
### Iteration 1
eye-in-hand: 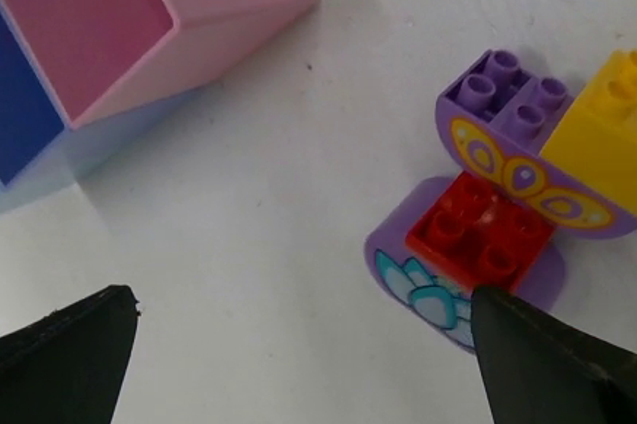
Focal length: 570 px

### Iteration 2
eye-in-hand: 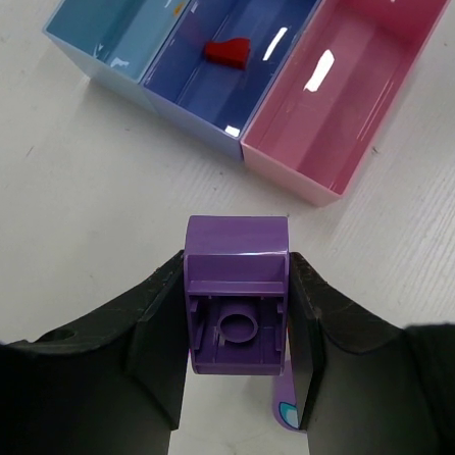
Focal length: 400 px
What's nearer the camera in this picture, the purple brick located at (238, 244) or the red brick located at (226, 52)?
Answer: purple brick
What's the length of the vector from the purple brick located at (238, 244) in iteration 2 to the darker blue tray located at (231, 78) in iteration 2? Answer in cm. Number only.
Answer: 23.2
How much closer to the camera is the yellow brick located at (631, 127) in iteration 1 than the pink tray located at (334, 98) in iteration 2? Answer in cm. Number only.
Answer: 18.6
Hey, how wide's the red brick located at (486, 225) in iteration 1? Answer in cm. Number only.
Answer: 3.1
